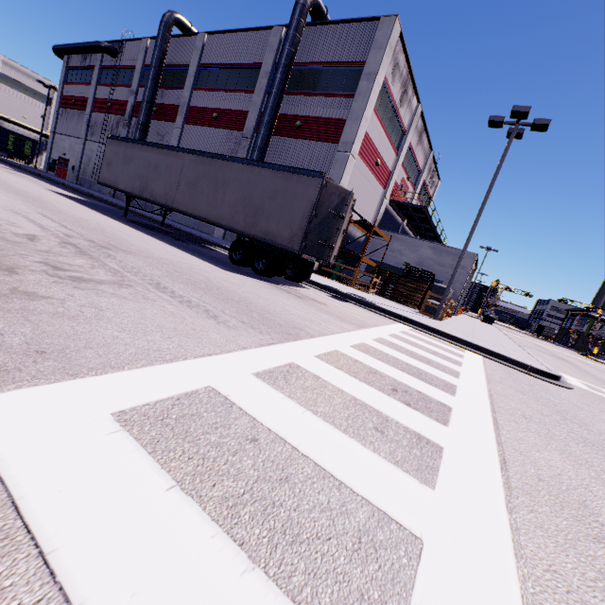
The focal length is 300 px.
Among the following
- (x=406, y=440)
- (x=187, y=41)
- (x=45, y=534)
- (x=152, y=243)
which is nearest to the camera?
(x=45, y=534)

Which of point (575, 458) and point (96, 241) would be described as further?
point (96, 241)

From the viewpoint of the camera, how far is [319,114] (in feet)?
62.9

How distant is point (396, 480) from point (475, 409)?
9.46 ft

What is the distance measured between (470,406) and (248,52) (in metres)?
27.4

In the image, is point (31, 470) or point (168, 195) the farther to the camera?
point (168, 195)

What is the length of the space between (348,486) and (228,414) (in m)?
1.00

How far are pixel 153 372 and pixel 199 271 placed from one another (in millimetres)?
5719

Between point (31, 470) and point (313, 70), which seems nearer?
point (31, 470)

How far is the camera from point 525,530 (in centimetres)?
217

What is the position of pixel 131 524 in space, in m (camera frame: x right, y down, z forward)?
(-0.75, 0.97, 1.33)

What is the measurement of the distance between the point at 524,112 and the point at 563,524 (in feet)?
53.2

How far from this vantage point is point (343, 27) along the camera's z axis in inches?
727

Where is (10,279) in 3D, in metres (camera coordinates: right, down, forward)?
(-3.31, -0.26, 3.43)

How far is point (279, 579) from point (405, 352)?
5.92 m

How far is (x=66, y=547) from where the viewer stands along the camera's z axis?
1165 mm

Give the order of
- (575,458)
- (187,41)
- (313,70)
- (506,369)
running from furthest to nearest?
1. (187,41)
2. (313,70)
3. (506,369)
4. (575,458)

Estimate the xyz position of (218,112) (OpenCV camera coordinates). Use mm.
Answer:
(-6504, -14807, 23516)

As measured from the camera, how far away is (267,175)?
36.8ft

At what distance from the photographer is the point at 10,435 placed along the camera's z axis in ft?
5.08

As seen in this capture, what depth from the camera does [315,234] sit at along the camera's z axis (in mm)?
10461

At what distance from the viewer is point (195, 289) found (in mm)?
5848

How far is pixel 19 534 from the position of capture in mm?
1156
